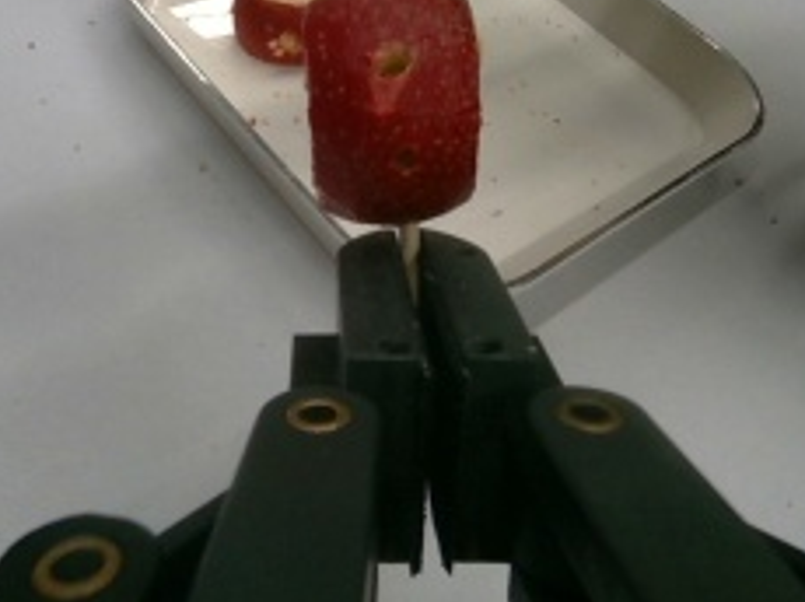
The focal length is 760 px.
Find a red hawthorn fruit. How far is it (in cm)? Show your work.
Pixel: (390, 22)
Endpoints: (310, 101), (478, 94)
Size in pixels = √((478 − 310)² + (101 − 94)²) = 168 px
Actual size ≈ 1.9 cm
Depth = focal length × actual size ÷ size in pixels = 760 × 1.9 ÷ 168 = 8.6 cm
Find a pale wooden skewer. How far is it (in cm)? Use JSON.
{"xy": [411, 239], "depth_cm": 9.7}
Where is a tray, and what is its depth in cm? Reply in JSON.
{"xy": [621, 103], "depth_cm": 23.1}
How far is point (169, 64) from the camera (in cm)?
19.8
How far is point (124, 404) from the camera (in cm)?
14.6
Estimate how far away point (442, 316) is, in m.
0.08
